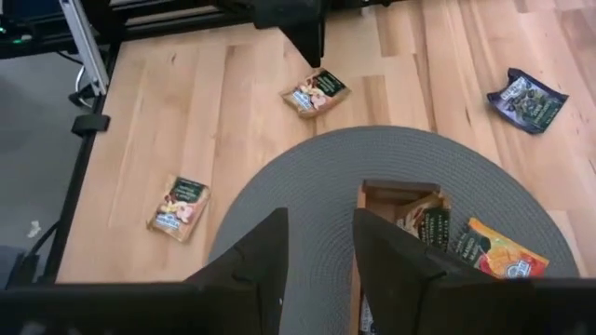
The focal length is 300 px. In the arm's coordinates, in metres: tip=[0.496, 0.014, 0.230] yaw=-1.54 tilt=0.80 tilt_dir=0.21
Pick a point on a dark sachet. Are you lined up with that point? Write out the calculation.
Dark sachet: at (526, 102)
Where the gripper would land if lowered vertically: (345, 277)
Offset right in the image ≈ 0.223 m
Offset up in the image ≈ 0.189 m
Image right, in the arm's axes = (cos(yaw), sin(yaw)) = (cos(-1.54), sin(-1.54)) = (0.031, -1.000)
Image up, in the arm's axes = (-sin(yaw), cos(yaw)) = (1.000, 0.031)
Move = offset right × image right + offset up × image up = 0.223 × (0.031, -1.000) + 0.189 × (1.000, 0.031) = (0.196, -0.217) m
Goal = tip + move = (0.496, 0.014) + (0.196, -0.217) = (0.692, -0.203) m
Distance to move = √(0.196² + (-0.217)²) = 0.292 m
Lined up (within 0.02 m)? 0.292 ≥ 0.02, so no
